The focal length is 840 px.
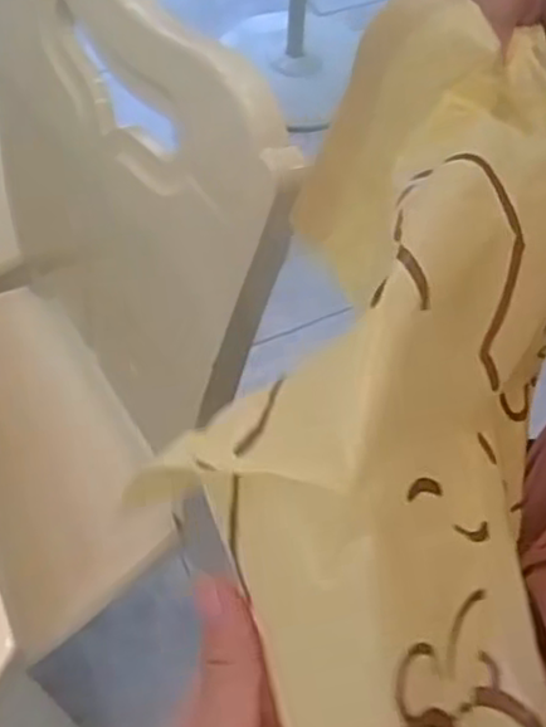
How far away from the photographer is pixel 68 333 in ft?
3.431

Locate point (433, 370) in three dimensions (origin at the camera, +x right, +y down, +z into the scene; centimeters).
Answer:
(4.8, 0.2, 25.0)

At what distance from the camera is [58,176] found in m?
1.038

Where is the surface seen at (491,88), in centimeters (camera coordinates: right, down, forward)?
(8.0, -10.1, 29.6)

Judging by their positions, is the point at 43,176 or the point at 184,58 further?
the point at 43,176

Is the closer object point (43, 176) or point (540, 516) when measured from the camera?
point (540, 516)

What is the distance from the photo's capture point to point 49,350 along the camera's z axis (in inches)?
40.45

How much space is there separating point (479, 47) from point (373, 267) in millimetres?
109

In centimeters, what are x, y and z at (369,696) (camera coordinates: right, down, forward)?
(2.4, 8.0, 21.2)

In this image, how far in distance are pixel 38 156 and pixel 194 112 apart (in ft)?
1.722

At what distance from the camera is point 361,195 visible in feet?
1.193

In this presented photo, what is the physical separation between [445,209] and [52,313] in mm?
870

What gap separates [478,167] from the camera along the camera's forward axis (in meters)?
0.268

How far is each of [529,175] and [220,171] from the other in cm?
31.1

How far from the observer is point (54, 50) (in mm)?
700

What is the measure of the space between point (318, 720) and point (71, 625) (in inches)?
27.59

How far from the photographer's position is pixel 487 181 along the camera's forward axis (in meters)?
0.265

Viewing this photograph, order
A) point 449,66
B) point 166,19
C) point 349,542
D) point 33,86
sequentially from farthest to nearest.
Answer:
point 33,86
point 166,19
point 449,66
point 349,542

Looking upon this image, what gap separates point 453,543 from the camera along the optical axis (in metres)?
0.243

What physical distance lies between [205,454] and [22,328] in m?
0.844

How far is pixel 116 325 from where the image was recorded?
89.2 centimetres

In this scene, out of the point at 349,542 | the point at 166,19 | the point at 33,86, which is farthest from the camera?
the point at 33,86

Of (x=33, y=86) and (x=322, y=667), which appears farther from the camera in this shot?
(x=33, y=86)
